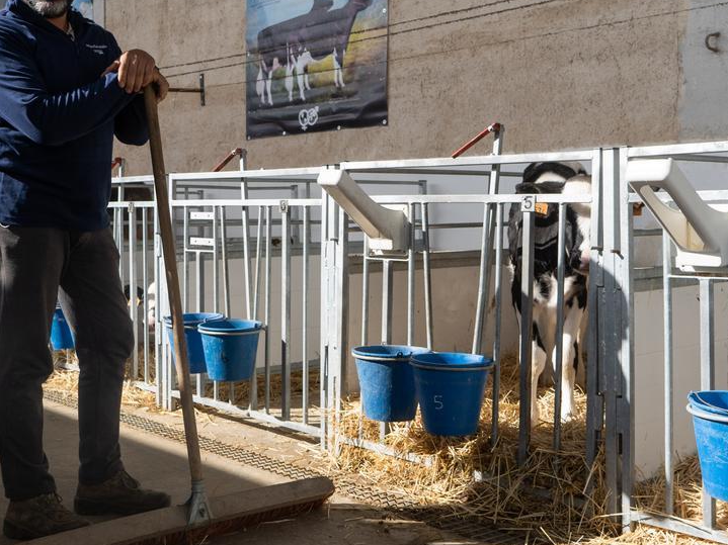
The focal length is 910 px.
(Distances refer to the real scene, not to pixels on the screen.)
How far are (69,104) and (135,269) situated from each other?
276 centimetres

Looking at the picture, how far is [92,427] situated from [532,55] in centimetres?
418

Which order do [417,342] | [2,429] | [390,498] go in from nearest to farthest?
[2,429] < [390,498] < [417,342]

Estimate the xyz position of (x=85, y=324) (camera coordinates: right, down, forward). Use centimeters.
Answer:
(-89, 17, 288)

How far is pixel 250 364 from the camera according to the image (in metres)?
4.02

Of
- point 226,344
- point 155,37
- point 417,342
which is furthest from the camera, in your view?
point 155,37

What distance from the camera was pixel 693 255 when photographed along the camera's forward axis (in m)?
2.79

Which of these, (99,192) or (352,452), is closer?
(99,192)

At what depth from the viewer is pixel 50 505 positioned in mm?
2715

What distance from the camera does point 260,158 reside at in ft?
27.1

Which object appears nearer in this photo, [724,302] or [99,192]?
[99,192]

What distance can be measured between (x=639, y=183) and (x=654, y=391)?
2.84ft

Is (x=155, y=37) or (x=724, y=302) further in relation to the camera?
(x=155, y=37)

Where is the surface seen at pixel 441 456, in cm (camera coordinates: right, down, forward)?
(29, 69, 344)

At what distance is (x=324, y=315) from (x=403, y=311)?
3.07 ft

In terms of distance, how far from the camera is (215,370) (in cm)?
397

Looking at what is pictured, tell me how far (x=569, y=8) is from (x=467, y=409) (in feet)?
11.7

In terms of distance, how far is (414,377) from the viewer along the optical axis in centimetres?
323

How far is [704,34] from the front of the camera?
16.9 ft

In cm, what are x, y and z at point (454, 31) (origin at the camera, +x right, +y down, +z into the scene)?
(65, -173, 653)

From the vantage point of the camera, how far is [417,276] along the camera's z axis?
485 cm

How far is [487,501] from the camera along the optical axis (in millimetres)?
3233

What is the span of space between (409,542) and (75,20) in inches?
78.1
